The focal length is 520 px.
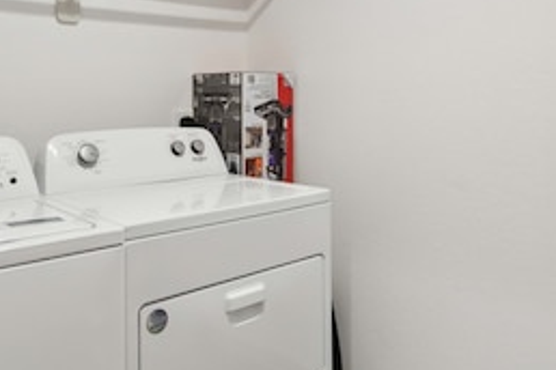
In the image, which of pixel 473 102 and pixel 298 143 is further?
pixel 298 143

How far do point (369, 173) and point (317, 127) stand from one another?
11.7 inches

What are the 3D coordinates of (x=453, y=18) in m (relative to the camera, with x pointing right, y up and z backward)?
(0.55, 0.55, -1.63)

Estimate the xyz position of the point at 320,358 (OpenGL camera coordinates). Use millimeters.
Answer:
(114, -500, -1693)

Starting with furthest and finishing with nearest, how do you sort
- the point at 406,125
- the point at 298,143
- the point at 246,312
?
the point at 298,143, the point at 406,125, the point at 246,312

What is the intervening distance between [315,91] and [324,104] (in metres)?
0.07

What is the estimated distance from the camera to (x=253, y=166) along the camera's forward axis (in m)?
2.03

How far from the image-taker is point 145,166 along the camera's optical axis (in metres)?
1.73

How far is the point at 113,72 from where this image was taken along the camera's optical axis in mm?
1912

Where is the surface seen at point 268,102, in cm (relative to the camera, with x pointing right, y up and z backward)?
(-5, 35, -204)

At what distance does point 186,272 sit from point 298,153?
1.03 m

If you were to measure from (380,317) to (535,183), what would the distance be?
0.75m

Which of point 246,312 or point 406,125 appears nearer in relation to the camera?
point 246,312

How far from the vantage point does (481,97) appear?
161 cm

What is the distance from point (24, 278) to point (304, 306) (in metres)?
0.84

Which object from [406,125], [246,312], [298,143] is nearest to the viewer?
[246,312]

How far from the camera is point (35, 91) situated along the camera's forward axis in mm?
1728

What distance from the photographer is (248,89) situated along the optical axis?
1.97 m

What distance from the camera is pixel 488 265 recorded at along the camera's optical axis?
169 centimetres

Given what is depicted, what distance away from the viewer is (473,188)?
168cm

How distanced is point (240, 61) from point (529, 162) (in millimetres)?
1312

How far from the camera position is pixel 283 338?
5.11 ft

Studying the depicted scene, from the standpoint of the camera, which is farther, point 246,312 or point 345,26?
point 345,26
